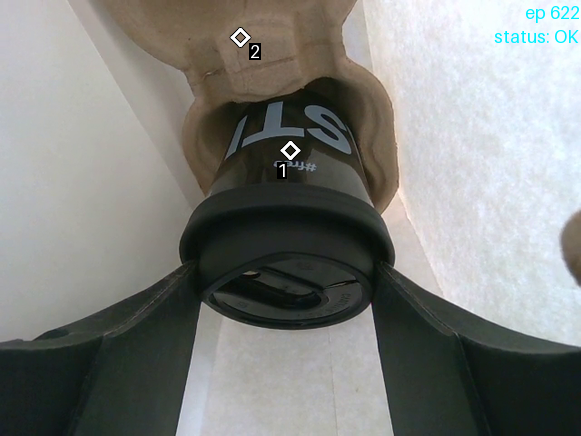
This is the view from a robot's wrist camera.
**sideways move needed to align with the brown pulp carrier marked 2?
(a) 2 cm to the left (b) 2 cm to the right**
a

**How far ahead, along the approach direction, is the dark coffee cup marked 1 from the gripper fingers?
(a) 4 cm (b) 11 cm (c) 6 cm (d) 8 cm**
a

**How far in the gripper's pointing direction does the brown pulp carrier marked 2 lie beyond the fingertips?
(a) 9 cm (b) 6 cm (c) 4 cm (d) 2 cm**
a

